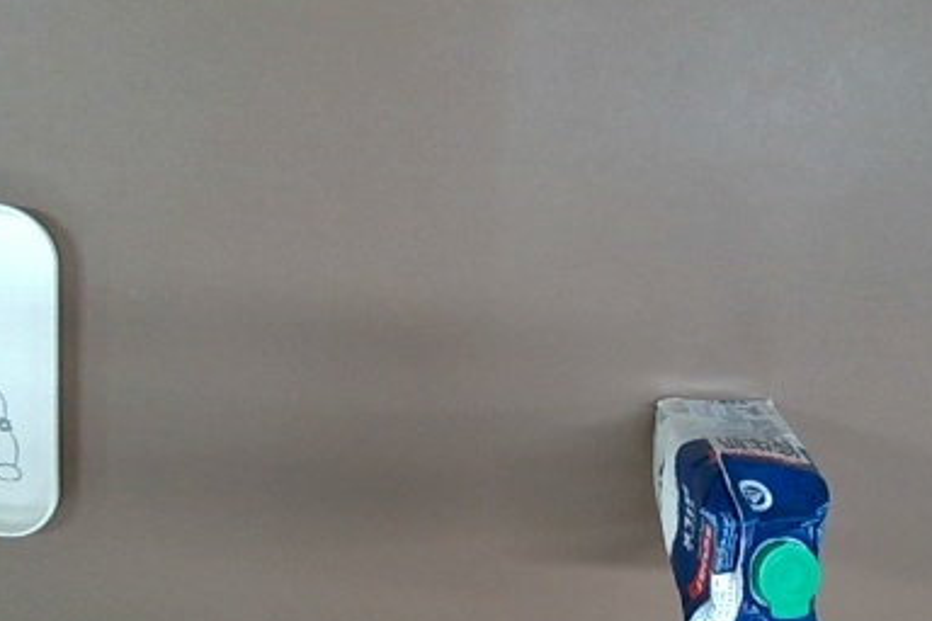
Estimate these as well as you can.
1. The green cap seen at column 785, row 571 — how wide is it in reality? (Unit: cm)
3.1
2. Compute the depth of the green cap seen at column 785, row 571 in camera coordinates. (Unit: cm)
42.3
